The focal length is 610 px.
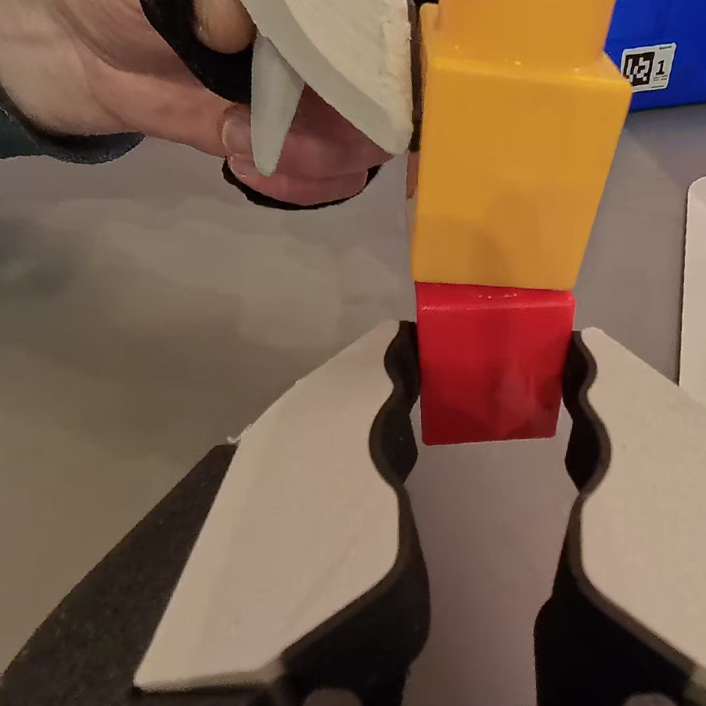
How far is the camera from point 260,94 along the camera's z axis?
0.142 meters

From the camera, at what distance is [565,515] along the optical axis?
19.6 cm

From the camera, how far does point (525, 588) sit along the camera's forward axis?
180 mm

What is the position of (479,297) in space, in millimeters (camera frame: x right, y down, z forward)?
(25, -10, 114)

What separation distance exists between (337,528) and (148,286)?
27.4 centimetres

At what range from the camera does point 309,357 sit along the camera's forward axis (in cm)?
27.7

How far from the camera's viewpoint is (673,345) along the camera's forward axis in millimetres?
248

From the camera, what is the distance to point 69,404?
0.901 feet

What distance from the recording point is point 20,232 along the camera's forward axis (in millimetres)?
386

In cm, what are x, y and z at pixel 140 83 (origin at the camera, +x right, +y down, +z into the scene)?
(-6.7, -8.9, 23.1)

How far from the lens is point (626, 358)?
0.345ft

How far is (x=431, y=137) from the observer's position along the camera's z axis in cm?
9.7

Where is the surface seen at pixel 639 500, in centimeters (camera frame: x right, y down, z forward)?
(3.9, 2.0, 7.6)
